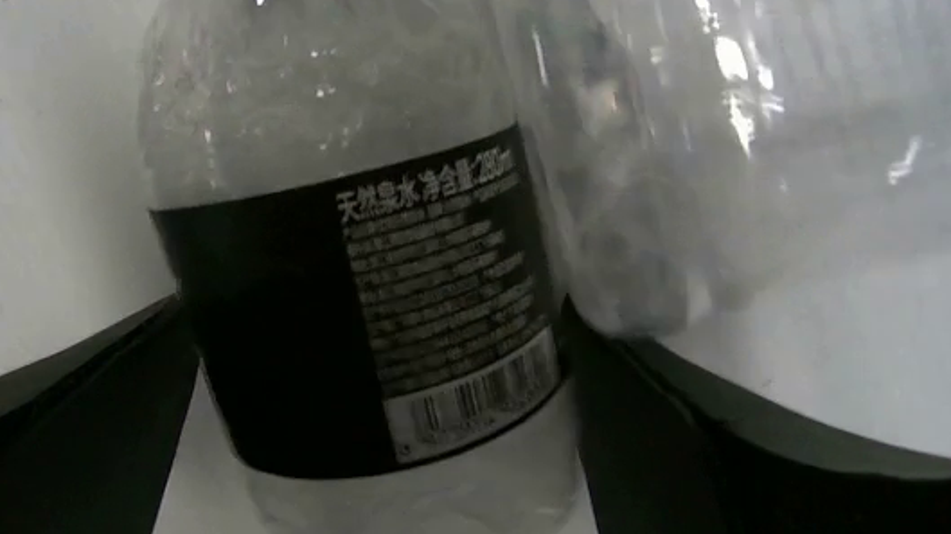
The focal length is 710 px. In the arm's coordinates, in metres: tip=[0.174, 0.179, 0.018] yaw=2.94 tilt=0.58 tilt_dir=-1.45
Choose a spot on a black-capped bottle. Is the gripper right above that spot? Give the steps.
Black-capped bottle: pixel (356, 275)
Where the gripper would land: (380, 310)
Offset right in the picture ≈ 0.009 m (measured parallel to the ground, though from here the point appears left of the landing spot)
Offset up in the picture ≈ 0.028 m
Picture right, in the arm's axes = (cos(yaw), sin(yaw)) = (cos(2.94), sin(2.94)) = (-0.980, 0.200)
Picture up, in the arm's axes = (-sin(yaw), cos(yaw)) = (-0.200, -0.980)
Move = offset right · picture right + offset up · picture up = 0.009 · (-0.980, 0.200) + 0.028 · (-0.200, -0.980) = (-0.014, -0.026) m
New position = tip + move = (0.174, 0.179) + (-0.014, -0.026) = (0.160, 0.153) m
Distance to move = √((-0.014)² + (-0.026)²) = 0.030 m
Lined up (within 0.02 m)? 0.030 ≥ 0.02, so no
